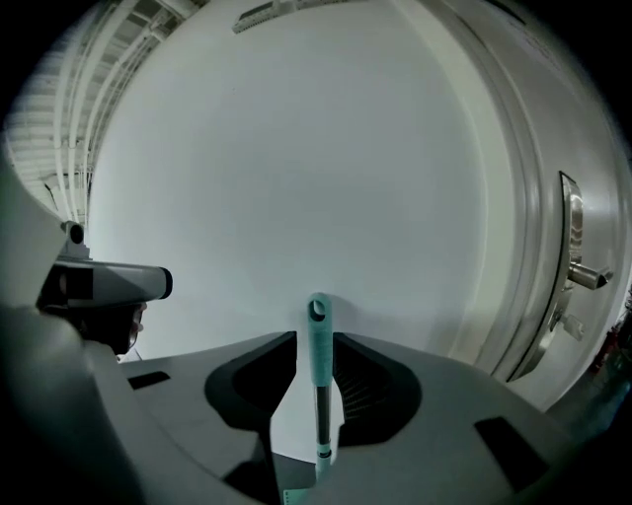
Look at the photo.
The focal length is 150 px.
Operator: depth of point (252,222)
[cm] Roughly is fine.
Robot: 14
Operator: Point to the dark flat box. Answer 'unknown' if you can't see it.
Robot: unknown
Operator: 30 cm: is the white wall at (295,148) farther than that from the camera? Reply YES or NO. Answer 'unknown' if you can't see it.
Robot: NO.
